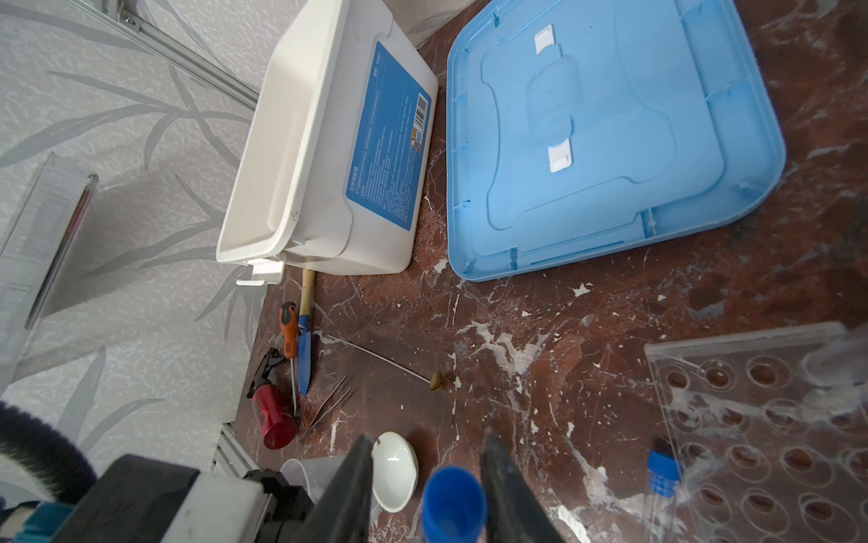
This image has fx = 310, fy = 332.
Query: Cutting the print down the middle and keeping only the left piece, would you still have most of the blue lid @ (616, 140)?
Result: No.
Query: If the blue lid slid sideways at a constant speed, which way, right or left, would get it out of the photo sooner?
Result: Right.
